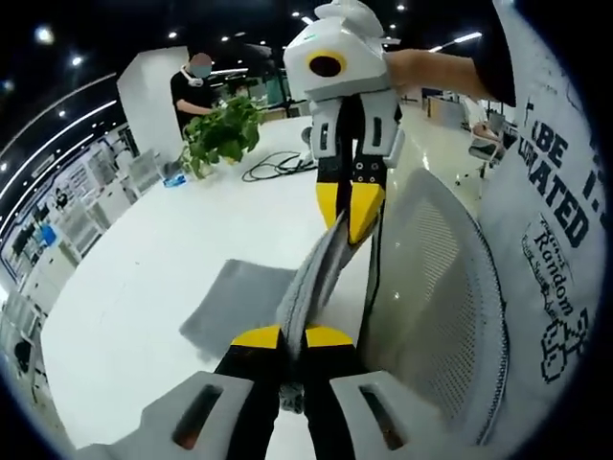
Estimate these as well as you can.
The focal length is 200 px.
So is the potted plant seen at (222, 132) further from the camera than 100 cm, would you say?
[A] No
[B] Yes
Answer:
A
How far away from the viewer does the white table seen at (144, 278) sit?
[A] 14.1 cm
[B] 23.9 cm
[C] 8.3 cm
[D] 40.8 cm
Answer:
D
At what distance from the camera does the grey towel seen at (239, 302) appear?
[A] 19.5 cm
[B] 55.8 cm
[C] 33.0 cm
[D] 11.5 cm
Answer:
C
